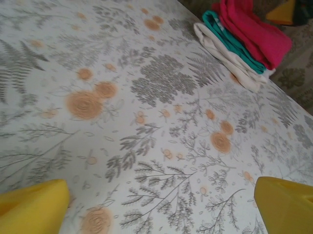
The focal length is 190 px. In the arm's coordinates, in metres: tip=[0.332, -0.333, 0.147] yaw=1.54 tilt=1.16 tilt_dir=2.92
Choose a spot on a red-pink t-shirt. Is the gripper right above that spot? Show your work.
Red-pink t-shirt: at (254, 34)
Going straight down, the gripper lands at: (110, 226)
Gap right in the picture ≈ 0.234 m
Gap up in the picture ≈ 0.357 m
Picture right, in the arm's axes = (cos(yaw), sin(yaw)) = (cos(1.54), sin(1.54)) = (0.031, 1.000)
Picture up, in the arm's axes = (-sin(yaw), cos(yaw)) = (-1.000, 0.031)
Move = gap right * picture right + gap up * picture up = 0.234 * (0.031, 1.000) + 0.357 * (-1.000, 0.031) = (-0.350, 0.245) m
New position = tip + move = (0.332, -0.333) + (-0.350, 0.245) = (-0.018, -0.088) m
Length of the move = sqrt((-0.350)^2 + 0.245^2) = 0.427 m
Lined up (within 0.02 m)? 0.427 >= 0.02, so no
